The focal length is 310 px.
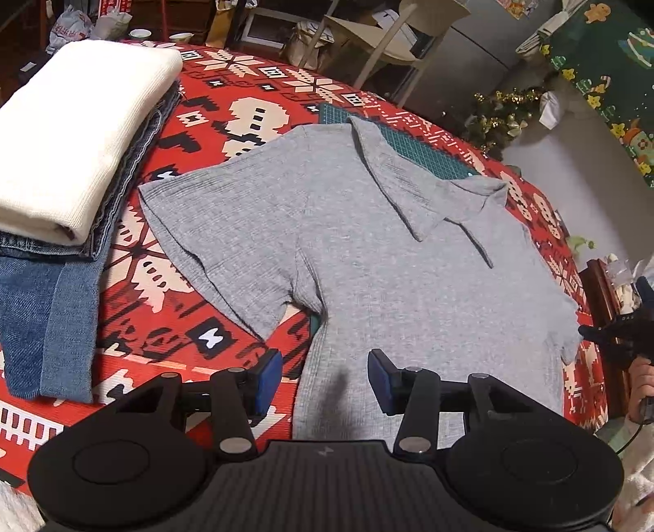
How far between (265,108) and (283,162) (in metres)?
0.102

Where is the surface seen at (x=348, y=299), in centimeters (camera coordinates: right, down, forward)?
(1.6, 1.0, 23.5)

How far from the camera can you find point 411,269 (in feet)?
0.913

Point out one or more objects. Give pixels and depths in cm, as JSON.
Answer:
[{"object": "green cutting mat", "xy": [413, 147], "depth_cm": 39.5}, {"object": "red patterned tablecloth", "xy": [229, 123], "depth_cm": 27.5}, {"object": "grey polo shirt", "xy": [368, 262], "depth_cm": 26.0}]

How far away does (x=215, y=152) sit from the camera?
0.252 metres

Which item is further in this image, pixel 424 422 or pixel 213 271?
pixel 213 271

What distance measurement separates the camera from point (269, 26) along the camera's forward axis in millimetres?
1257

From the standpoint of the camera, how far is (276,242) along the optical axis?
0.757 feet

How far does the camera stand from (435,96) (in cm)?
142.9

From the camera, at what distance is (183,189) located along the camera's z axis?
21.6cm

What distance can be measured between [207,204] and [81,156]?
11.0 cm

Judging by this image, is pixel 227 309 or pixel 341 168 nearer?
pixel 227 309

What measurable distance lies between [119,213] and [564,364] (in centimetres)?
55.9

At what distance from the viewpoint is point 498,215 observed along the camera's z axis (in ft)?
1.309

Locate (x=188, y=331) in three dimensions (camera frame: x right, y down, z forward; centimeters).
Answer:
(-8.9, 2.9, 18.1)

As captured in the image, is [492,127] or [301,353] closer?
[301,353]

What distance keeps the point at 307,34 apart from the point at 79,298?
1672mm

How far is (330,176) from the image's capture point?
0.941 ft
